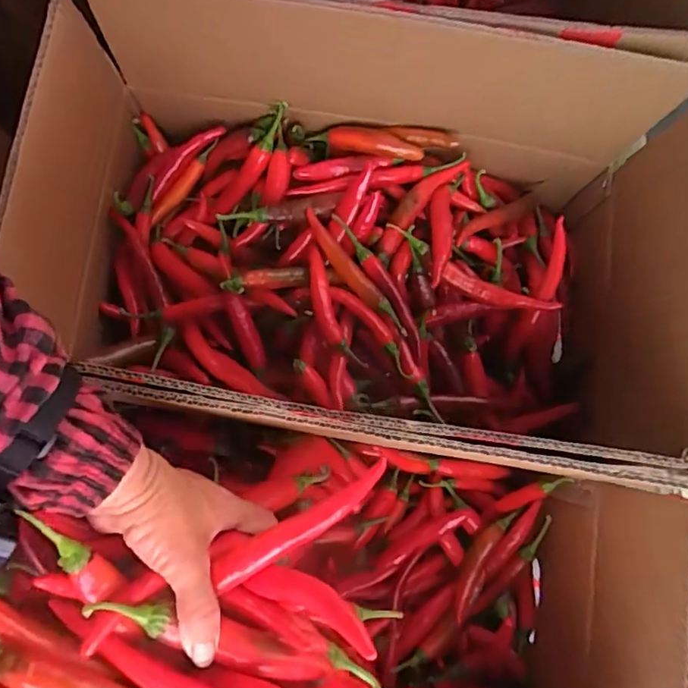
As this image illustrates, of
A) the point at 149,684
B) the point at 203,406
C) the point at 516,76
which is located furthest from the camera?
the point at 516,76

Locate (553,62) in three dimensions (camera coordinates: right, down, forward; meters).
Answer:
(0.169, -0.229, 0.466)

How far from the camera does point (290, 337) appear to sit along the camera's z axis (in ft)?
1.80

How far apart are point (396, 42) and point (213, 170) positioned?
0.25 m

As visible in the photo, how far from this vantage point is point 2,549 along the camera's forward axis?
292 mm

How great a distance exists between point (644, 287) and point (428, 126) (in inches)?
10.06

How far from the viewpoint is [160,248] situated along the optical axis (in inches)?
22.89

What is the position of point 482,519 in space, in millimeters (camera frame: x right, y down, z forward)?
(155, 196, 660)

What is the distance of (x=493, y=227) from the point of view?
0.60m

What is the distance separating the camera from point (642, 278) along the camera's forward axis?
0.52 m

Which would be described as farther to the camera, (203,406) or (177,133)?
(177,133)

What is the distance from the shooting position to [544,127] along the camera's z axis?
0.55 metres

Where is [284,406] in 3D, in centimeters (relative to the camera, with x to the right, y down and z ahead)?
(-4.0, 4.1, 38.8)

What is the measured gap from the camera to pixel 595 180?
61.4 cm

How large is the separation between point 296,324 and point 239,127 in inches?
9.00

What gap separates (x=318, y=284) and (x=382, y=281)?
0.198 ft

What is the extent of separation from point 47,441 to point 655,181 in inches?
20.81

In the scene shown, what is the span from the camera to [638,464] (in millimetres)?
403

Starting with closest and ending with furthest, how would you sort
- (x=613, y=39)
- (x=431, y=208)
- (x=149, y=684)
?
(x=149, y=684), (x=613, y=39), (x=431, y=208)

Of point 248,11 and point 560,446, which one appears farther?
point 248,11

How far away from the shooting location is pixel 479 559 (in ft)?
2.11

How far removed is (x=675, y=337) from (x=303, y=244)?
32.9cm

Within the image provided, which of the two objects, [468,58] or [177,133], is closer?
[468,58]
